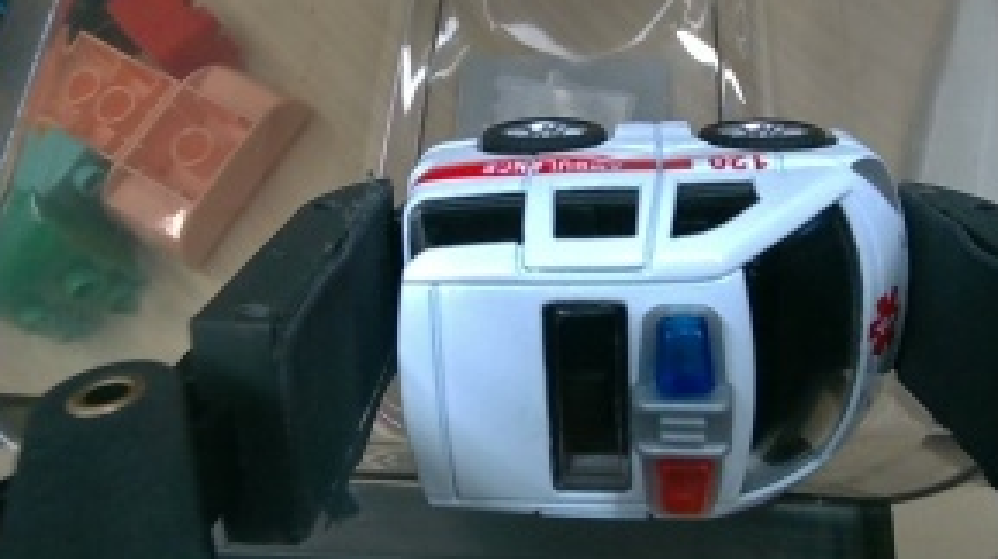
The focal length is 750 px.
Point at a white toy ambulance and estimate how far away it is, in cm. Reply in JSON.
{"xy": [654, 274], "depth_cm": 7.3}
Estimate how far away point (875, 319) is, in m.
0.082
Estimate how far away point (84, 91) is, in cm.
12.6
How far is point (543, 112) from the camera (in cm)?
25.2
